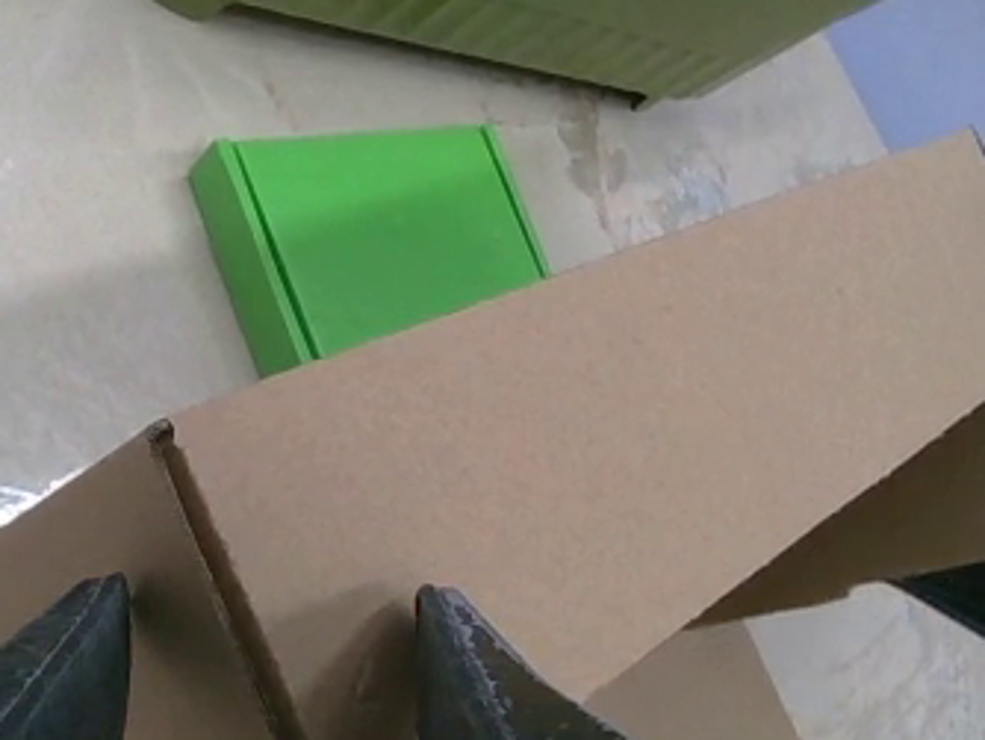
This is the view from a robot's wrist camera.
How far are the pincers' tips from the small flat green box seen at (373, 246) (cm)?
25.4 cm
